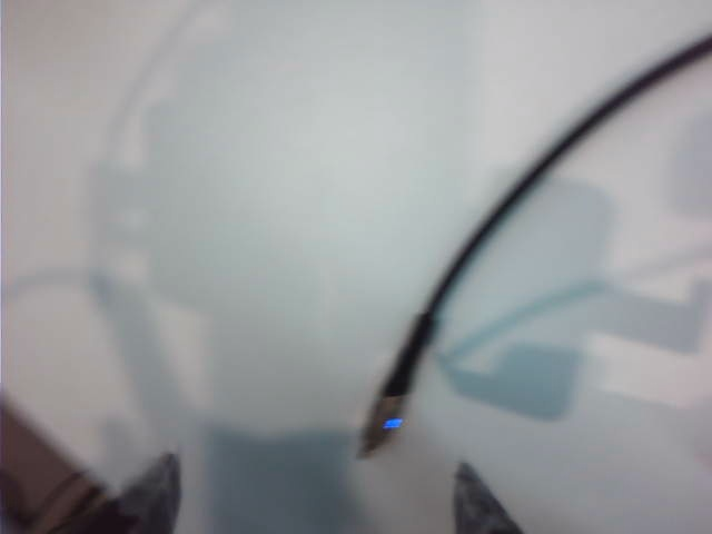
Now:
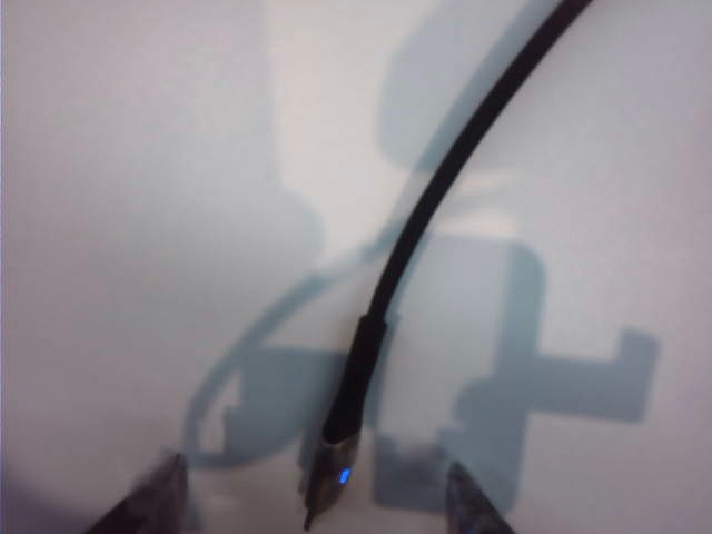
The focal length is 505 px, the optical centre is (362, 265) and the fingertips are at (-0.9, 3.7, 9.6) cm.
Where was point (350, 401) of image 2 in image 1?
[402, 373]
